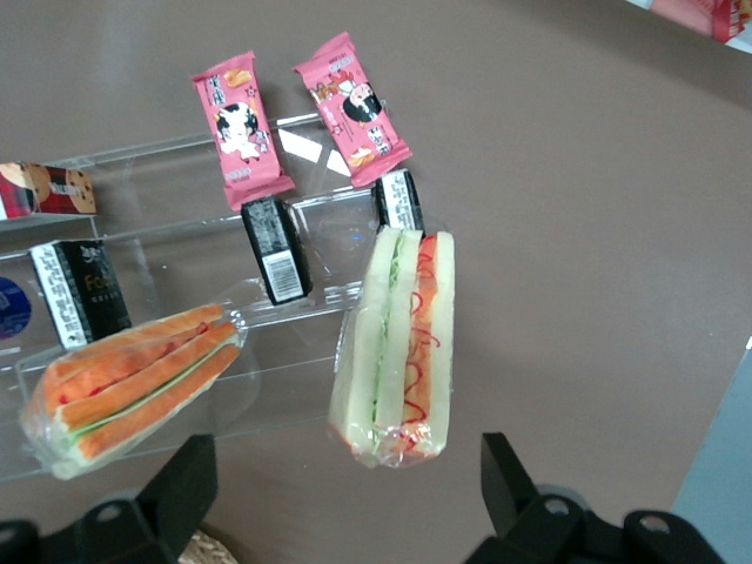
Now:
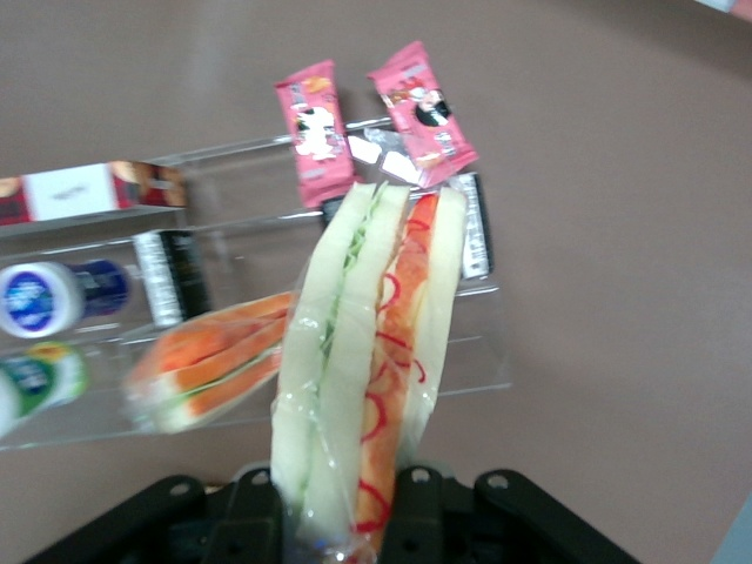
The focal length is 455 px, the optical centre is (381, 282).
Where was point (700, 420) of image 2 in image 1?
[639, 407]
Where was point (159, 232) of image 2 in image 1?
[56, 243]
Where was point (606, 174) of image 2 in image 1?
[541, 169]
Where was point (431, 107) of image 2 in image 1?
[362, 102]
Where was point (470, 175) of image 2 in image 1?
[401, 172]
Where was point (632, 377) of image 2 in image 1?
[574, 370]
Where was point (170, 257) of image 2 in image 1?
[69, 272]
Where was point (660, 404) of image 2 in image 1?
[602, 395]
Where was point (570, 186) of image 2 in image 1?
[506, 181]
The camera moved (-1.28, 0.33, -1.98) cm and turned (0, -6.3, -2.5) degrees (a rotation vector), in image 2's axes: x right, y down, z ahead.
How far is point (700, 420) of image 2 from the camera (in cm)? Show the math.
Same point in image 1: (639, 407)
Lens distortion: small
Without the rotation = (639, 407) rotated by (0, 6.3, 2.5) degrees = (703, 429)
Parallax in y = 429 − 420 = 9 px, too small to triangulate
Depth ≈ 46.7 cm
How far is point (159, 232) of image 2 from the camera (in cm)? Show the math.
Same point in image 1: (56, 243)
Lens distortion: small
Without the rotation = (56, 243) rotated by (0, 6.3, 2.5) degrees = (128, 233)
Parallax in x = 128 − 159 = -31 px
Pixels from centre = 128 − 381 = -253 px
Depth = (focal length × move right − pixels from centre × move ahead) / parallax = (455 × (-1.28) − (-253) × (-1.98)) / (-31) = (-582.4 − 500.94) / (-31) = -1083.34 / (-31) = 34.9 cm
